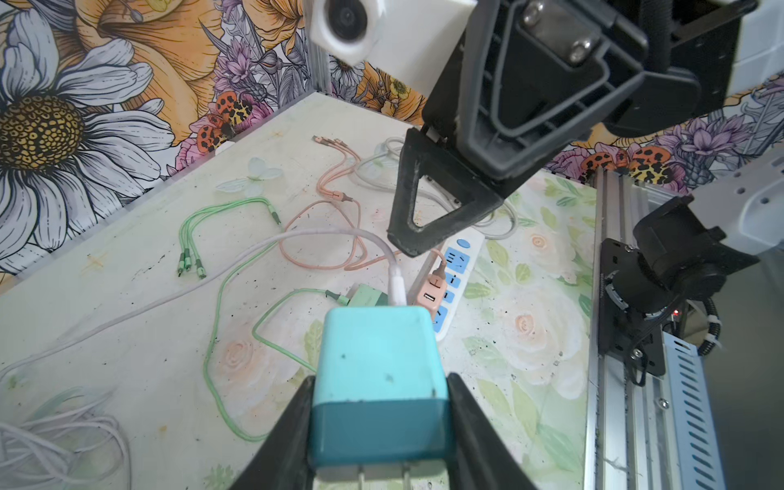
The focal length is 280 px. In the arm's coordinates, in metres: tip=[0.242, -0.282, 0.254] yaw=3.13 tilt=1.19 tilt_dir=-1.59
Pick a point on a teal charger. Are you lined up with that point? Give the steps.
Teal charger: pixel (377, 373)
Going straight down, the gripper lands at: (380, 395)
Error right in the image ≈ -0.001 m
Error up in the image ≈ 0.001 m
Image right, in the arm's axes = (cos(yaw), sin(yaw)) = (cos(3.13), sin(3.13)) = (-1.000, 0.012)
Image up, in the arm's axes = (-sin(yaw), cos(yaw)) = (-0.012, -1.000)
Move = error right * image right + error up * image up = -0.001 * (-1.000, 0.012) + 0.001 * (-0.012, -1.000) = (0.001, -0.001) m
New position = tip + move = (0.242, -0.282) + (0.001, -0.001) = (0.243, -0.283) m
Distance to move = sqrt(0.001^2 + (-0.001)^2) = 0.001 m
Lined up (within 0.02 m)? 0.001 < 0.02, so yes
